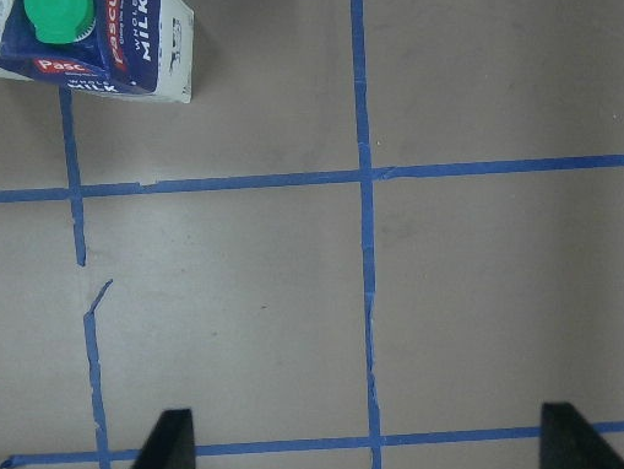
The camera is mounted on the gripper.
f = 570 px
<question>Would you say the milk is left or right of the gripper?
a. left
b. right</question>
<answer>a</answer>
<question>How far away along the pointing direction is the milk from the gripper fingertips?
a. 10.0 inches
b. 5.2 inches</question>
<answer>b</answer>
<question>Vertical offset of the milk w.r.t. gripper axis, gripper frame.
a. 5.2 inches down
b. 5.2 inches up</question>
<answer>b</answer>
